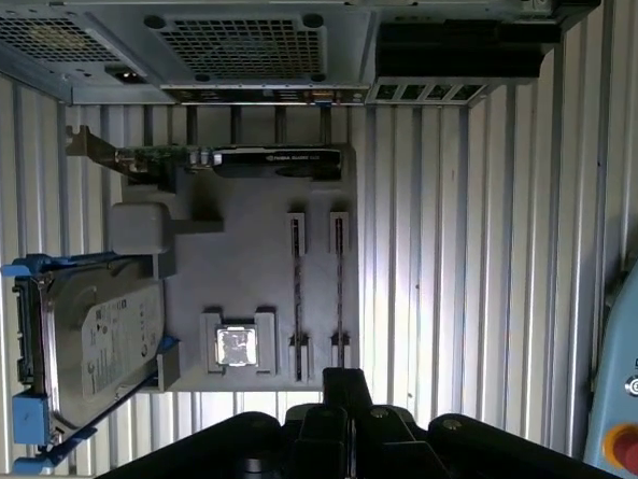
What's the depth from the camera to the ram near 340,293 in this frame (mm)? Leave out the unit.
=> 368
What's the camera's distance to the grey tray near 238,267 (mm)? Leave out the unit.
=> 371
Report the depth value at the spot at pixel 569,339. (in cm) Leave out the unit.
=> 37.6
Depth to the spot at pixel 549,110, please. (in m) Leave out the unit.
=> 0.367
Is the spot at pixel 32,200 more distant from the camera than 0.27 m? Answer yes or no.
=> yes
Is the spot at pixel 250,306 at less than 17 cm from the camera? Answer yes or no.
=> no
